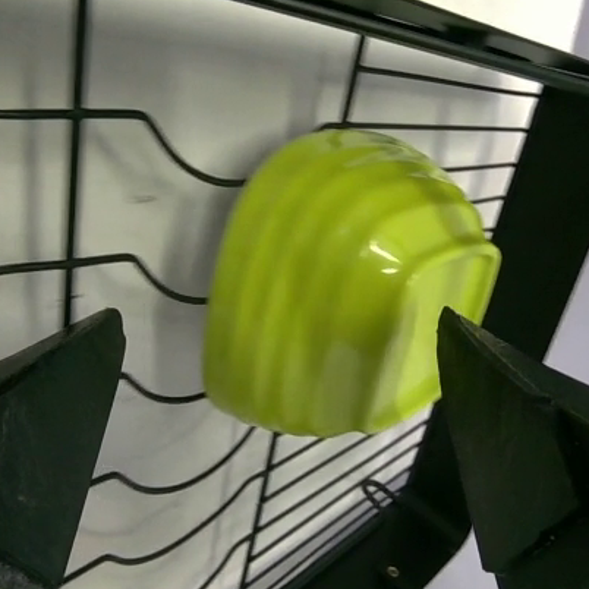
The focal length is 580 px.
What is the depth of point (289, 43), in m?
0.186
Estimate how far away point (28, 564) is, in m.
0.100
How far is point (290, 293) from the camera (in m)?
0.159
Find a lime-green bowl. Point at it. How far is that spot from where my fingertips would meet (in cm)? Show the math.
Where the fingertips would meet: at (276, 325), depth ≈ 14.9 cm
Lime-green bowl: at (352, 238), depth ≈ 15.3 cm
Ahead = object depth - fingertip depth = 15.3 - 14.9 = 0.4 cm
Right of the fingertips ≈ 2.0 cm
Down from the fingertips ≈ -2.3 cm
Distance = √(ahead² + right² + down²) = √(0.4² + 2.0² + (-2.3)²) = 3.1 cm
